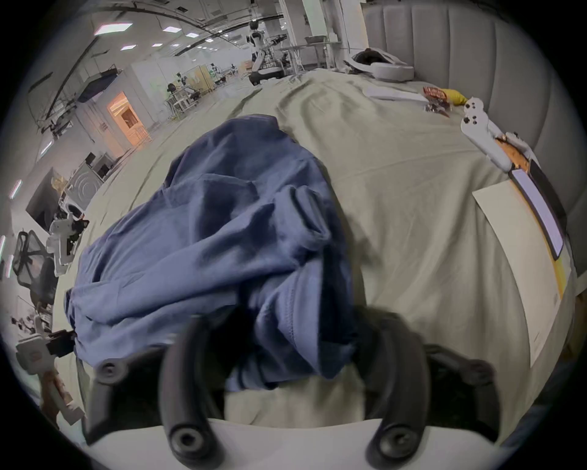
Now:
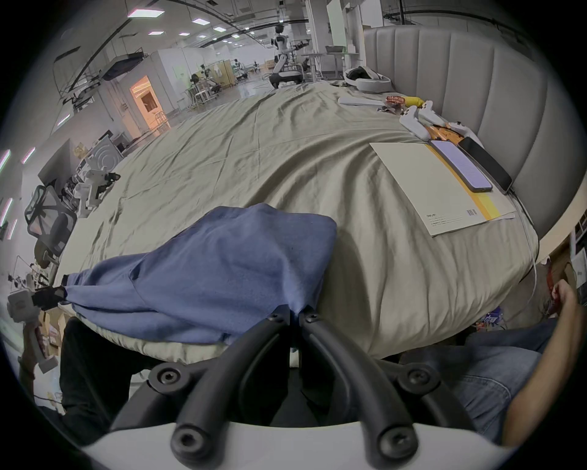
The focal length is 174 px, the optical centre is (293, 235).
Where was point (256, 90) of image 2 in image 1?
[236, 92]
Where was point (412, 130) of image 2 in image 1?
[488, 152]
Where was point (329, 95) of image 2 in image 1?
[342, 84]
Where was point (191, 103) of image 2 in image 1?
[171, 114]
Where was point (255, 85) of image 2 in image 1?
[234, 87]
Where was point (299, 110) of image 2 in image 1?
[311, 109]
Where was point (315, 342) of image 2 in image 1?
on the gripper
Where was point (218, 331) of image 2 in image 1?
out of view
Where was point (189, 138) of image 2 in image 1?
[149, 170]
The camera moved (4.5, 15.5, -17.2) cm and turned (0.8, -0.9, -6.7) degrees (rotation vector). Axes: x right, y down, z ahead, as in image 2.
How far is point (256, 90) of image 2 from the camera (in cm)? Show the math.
Same point in image 1: (236, 92)
Lens distortion: too large to triangulate
Estimated depth ≈ 335.0 cm
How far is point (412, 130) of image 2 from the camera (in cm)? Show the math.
Same point in image 1: (488, 152)
Lens distortion: too large to triangulate
Estimated depth ≈ 29.6 cm
